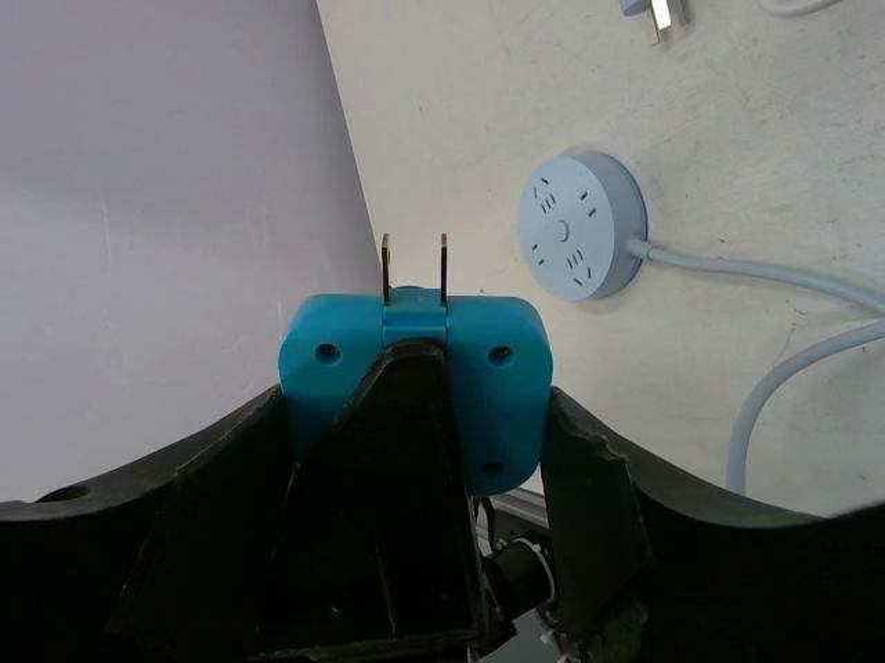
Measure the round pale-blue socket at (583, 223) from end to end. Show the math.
Physical size: about 9.9 cm
Edges: (583, 151), (583, 300)
Apparent size = 300 - 151 = 149 px
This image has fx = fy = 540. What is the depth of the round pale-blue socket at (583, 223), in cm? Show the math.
Depth = focal length * physical size / apparent size = 540 * 9.9 / 149 = 35.9 cm
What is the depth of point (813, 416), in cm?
28.2
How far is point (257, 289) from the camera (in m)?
0.741
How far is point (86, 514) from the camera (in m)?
0.064
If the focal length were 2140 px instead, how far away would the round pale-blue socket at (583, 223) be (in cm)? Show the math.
Depth = focal length * physical size / apparent size = 2140 * 9.9 / 149 = 142.2 cm
